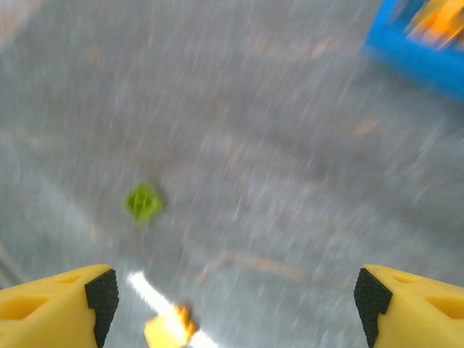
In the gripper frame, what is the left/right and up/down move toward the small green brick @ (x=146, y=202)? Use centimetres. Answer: The gripper should go 9.7cm to the left and 9.3cm down.
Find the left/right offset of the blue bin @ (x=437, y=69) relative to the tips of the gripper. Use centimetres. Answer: My estimate is 18.6cm to the right.
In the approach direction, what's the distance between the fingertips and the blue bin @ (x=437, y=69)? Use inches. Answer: Estimated 8.1in.
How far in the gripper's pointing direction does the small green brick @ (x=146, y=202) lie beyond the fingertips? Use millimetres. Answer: Looks like 193mm.
